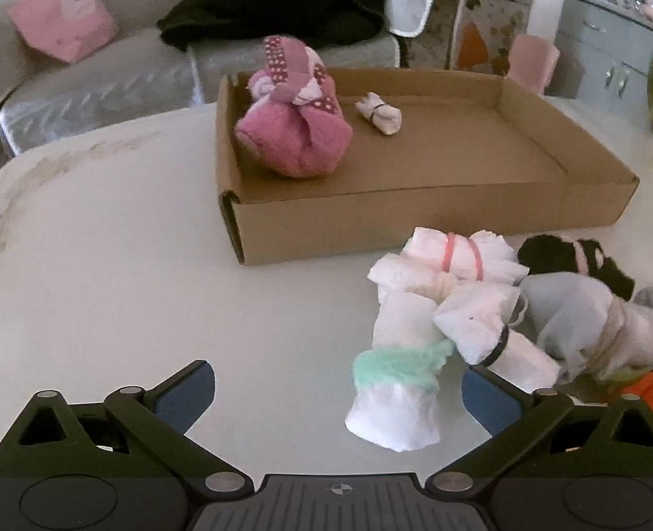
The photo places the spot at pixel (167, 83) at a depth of 86.9 cm.
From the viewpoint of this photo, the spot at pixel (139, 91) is 85.5 cm away.
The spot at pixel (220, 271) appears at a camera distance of 22.3 cm.
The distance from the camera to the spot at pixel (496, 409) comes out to 10.2 cm.
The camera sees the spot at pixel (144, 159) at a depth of 31.9 cm.
